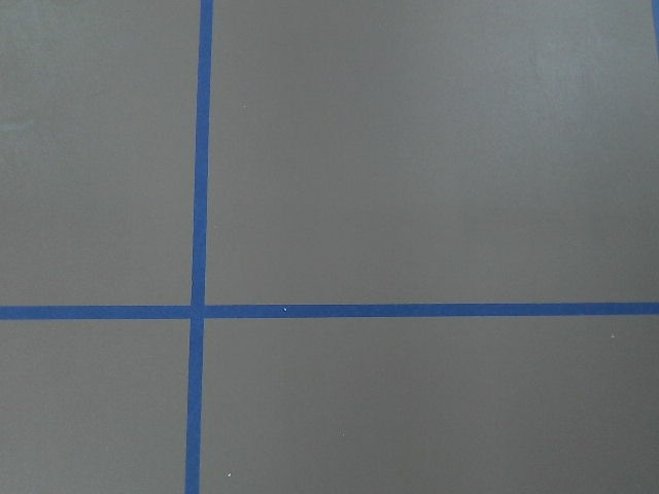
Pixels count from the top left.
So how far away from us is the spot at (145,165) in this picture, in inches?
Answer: Somewhere near 14.7in.
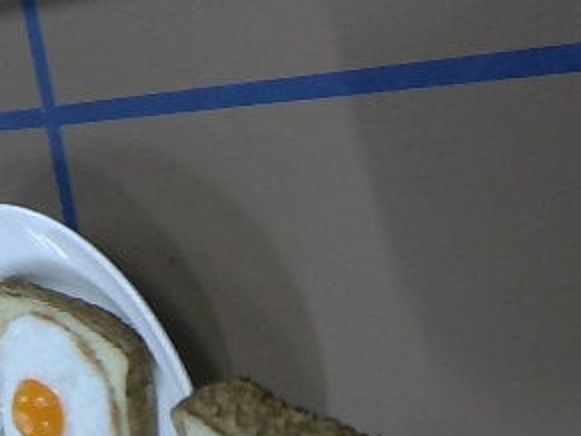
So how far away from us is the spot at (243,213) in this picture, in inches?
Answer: Somewhere near 16.4in.
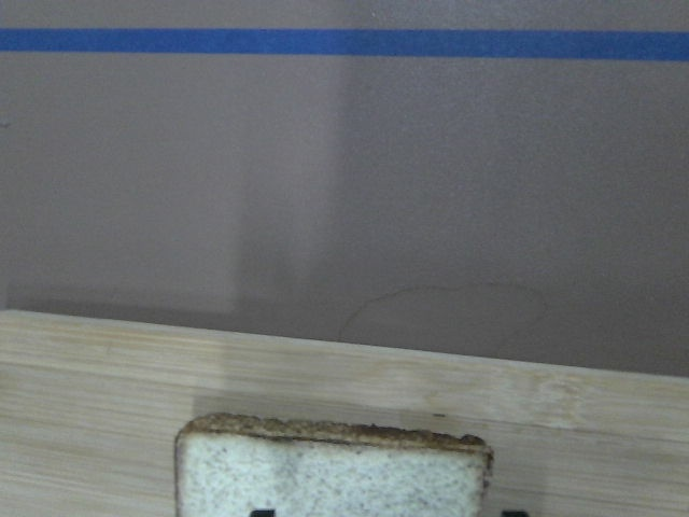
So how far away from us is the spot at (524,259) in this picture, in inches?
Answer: Somewhere near 7.4in.
